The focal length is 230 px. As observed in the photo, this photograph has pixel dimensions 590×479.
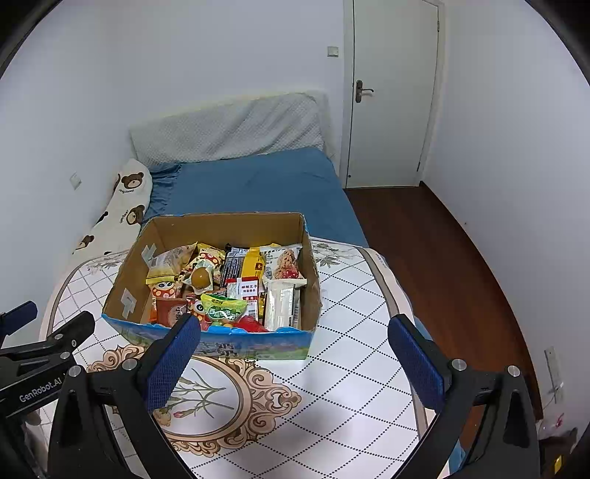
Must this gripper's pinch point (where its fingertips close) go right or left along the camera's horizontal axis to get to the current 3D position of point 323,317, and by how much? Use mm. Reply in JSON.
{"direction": "right", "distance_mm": 50}

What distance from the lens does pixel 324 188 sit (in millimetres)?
1237

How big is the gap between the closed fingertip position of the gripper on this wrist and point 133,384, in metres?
0.095

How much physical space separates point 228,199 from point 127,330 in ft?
3.329

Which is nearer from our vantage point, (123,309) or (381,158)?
(123,309)

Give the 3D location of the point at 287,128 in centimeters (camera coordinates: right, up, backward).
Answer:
(-4.8, 86.2, -146.3)

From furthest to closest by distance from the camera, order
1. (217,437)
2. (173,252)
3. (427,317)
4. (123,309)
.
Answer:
(427,317)
(173,252)
(123,309)
(217,437)

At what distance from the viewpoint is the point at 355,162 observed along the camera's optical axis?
180.9 cm

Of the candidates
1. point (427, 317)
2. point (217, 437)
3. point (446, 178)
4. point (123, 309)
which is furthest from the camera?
point (446, 178)

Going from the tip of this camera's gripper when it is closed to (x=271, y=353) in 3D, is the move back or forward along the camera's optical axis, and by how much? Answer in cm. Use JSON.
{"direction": "forward", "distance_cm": 18.0}

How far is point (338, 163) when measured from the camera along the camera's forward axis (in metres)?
1.806

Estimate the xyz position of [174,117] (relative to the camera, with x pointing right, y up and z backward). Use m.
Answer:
(-0.857, 0.948, -1.275)

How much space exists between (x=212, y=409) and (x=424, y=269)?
1.470 metres

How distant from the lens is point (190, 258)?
0.450 m

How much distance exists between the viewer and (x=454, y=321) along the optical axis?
3.481 feet

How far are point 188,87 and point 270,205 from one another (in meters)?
1.096

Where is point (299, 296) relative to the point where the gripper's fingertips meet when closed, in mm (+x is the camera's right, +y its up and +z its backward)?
(8, -42, -246)

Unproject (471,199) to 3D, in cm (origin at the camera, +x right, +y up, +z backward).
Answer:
(137.7, 38.9, -134.6)

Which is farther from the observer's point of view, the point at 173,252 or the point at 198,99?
the point at 198,99

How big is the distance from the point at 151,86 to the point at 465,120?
7.647 ft

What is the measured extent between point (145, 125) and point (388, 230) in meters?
2.003

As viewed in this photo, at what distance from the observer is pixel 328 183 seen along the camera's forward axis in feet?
4.176

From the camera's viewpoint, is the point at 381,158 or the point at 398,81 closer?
the point at 398,81

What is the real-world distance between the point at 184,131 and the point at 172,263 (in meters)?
1.417

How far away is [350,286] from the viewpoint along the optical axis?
1.410 feet

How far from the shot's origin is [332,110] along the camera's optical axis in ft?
4.770

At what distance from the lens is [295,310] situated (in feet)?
1.180
